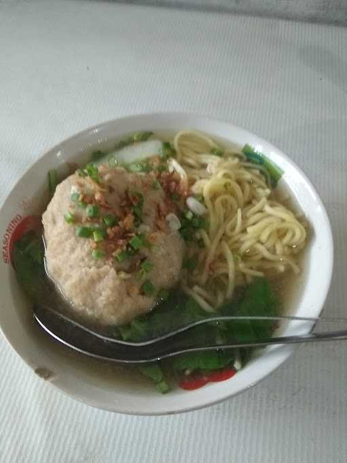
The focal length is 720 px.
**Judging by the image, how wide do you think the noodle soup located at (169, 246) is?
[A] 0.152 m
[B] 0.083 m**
A

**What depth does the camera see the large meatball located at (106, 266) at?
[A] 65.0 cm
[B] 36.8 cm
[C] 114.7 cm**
B

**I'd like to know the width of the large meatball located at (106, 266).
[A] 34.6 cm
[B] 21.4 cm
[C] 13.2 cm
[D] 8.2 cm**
D

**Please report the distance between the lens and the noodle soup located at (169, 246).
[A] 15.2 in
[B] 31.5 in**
A

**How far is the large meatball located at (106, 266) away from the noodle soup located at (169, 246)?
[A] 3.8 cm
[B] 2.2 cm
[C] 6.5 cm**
A

